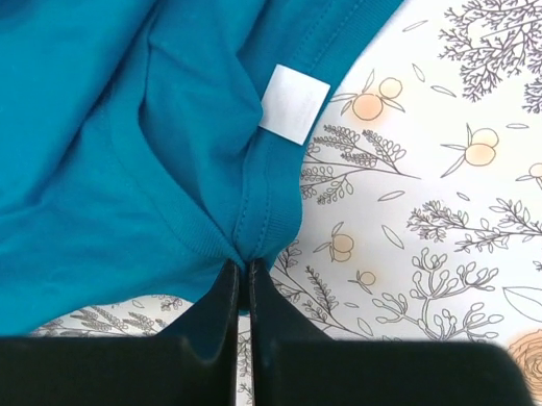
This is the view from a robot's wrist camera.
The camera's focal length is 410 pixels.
the surface at (x=429, y=137) to the surface at (x=62, y=307) dist = 7 inches
estimated 3D distance, the surface at (x=539, y=181) to the surface at (x=151, y=247) = 6 inches
the surface at (x=126, y=106) depth estimate = 7 inches
more distant of the surface at (x=539, y=181) / the surface at (x=45, y=390) = the surface at (x=539, y=181)
the surface at (x=47, y=237) z-depth = 8 inches
lens-to-surface at (x=151, y=247) distance = 7 inches
direct distance the surface at (x=45, y=390)–the surface at (x=126, y=106) = 6 inches
which nearer the surface at (x=429, y=137) or the surface at (x=62, y=307) = the surface at (x=429, y=137)
